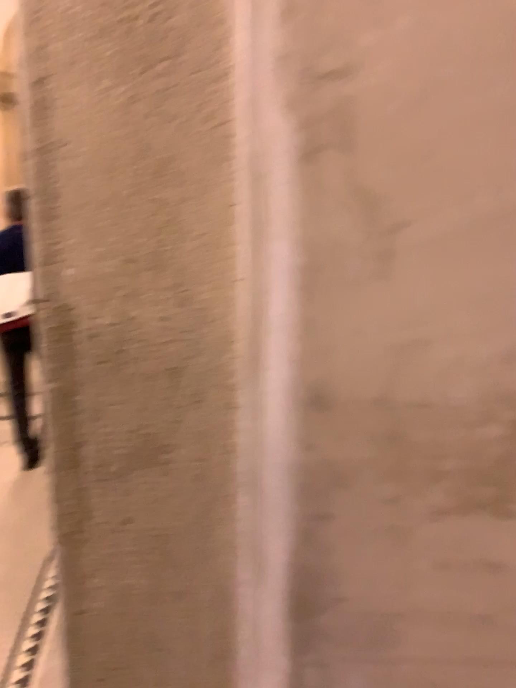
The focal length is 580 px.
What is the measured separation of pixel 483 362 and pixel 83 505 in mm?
343

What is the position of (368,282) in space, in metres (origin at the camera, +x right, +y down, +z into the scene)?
(0.07, -0.04, 0.38)

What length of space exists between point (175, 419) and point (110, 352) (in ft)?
0.26

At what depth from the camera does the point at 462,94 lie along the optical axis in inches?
13.7

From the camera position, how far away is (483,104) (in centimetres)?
35

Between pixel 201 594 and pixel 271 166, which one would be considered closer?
pixel 271 166

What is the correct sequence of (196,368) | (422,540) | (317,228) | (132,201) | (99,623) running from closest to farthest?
(317,228)
(422,540)
(132,201)
(196,368)
(99,623)

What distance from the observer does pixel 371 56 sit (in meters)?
0.35

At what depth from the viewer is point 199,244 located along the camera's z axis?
465 mm

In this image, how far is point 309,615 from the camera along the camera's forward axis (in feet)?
1.42

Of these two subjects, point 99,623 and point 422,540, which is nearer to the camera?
point 422,540

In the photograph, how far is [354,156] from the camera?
365 mm

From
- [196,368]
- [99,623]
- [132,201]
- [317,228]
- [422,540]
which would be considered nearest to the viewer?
[317,228]

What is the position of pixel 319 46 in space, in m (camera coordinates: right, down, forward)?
(0.04, -0.18, 0.36)

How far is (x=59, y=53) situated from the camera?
16.6 inches

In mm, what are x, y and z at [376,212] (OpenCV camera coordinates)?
(75, -82, 369)

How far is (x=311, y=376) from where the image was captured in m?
0.40

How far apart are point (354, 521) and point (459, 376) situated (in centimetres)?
13

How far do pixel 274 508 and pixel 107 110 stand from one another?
32 centimetres

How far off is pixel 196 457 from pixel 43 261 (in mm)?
207

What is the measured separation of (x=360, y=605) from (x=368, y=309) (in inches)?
8.6

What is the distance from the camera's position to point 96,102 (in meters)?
0.43
